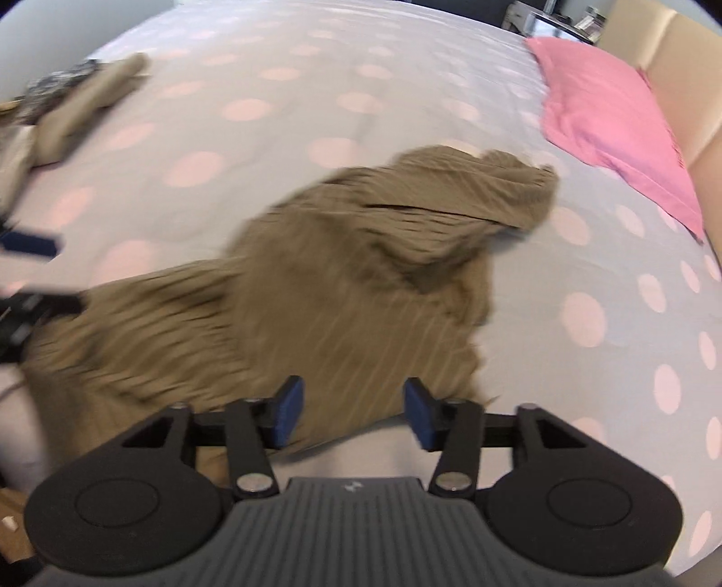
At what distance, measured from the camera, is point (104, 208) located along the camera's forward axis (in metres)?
0.312

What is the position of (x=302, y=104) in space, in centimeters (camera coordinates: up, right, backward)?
(30.4, -8.2, -44.3)

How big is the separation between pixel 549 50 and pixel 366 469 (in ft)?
3.907

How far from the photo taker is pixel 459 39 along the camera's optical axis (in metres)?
0.749

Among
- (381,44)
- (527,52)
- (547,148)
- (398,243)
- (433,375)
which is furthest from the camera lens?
(527,52)

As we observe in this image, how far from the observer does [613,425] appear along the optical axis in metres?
0.255

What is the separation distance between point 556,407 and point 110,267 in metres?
0.457

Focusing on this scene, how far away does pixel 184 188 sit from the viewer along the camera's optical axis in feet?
1.103

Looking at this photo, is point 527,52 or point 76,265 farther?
point 527,52

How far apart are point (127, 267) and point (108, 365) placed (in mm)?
122

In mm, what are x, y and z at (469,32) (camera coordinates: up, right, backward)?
(923, 385, -819)

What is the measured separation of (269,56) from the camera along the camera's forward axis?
0.536 meters

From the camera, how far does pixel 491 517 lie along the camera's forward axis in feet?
0.155

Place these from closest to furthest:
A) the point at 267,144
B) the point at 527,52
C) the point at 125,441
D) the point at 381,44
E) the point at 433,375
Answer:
the point at 125,441
the point at 433,375
the point at 267,144
the point at 381,44
the point at 527,52

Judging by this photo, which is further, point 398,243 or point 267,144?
point 267,144

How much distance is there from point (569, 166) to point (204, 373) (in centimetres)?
60.8

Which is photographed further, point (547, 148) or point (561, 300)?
point (547, 148)

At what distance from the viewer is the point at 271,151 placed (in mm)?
380

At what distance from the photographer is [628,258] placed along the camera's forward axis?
1.232 feet

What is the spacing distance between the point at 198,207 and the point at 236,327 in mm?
184

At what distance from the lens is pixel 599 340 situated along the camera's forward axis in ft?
0.990

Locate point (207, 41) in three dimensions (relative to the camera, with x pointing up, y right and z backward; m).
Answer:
(0.658, -0.372, -0.588)

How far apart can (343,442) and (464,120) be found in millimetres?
503
